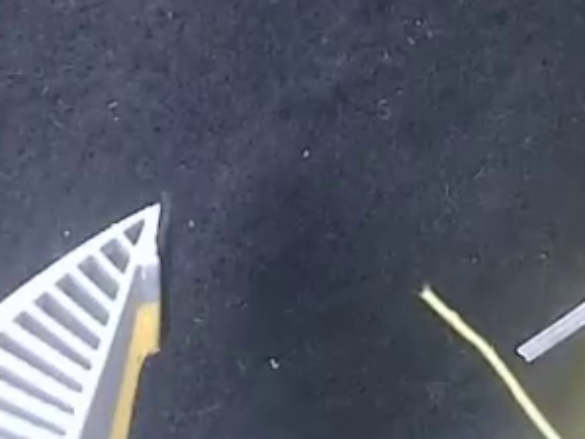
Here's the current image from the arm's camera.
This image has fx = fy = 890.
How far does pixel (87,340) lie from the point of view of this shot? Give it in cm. 11 cm
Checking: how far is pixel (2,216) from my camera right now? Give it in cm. 16 cm
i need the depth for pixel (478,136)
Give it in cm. 17 cm
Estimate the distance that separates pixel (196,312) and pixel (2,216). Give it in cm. 4 cm
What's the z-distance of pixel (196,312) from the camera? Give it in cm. 16 cm
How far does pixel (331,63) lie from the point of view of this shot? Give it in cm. 16 cm
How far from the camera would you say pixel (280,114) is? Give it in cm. 16 cm
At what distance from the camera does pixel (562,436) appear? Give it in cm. 17 cm
